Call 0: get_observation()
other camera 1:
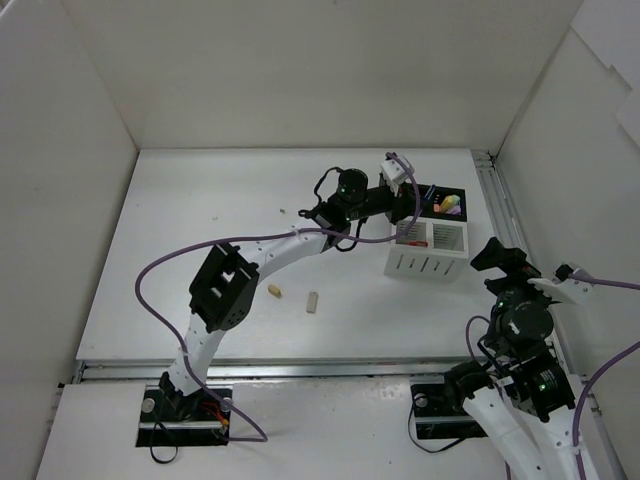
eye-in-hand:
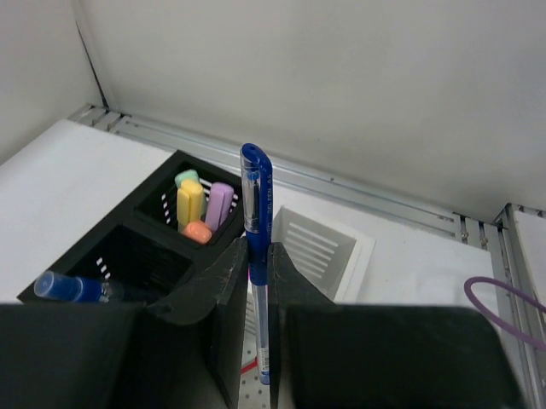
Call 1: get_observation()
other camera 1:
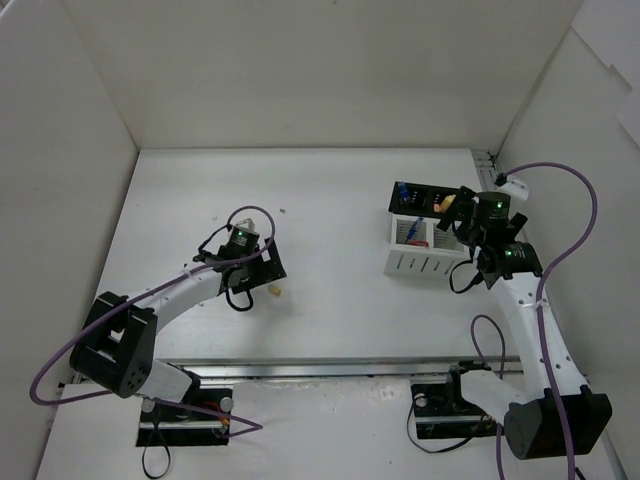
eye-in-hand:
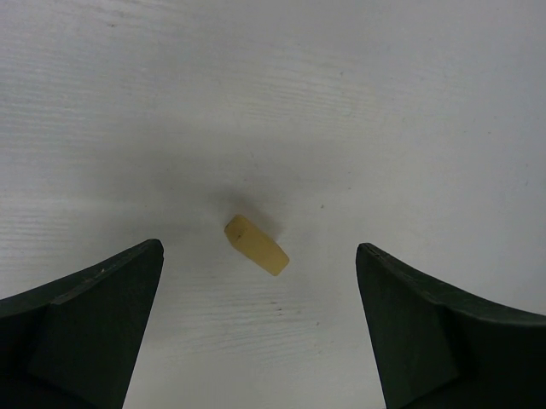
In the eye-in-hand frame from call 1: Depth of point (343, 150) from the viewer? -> Maybe 188mm.
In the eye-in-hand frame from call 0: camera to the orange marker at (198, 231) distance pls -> It's 275mm away.
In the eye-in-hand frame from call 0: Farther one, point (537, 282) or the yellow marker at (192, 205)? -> It's point (537, 282).
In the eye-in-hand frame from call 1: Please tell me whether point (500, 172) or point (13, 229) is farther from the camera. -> Point (500, 172) is the more distant one.
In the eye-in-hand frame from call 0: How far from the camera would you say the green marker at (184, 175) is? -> Around 320mm.
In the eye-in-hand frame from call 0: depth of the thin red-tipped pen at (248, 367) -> 315mm from the camera.
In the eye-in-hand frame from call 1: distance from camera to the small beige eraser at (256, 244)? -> Maybe 167mm.
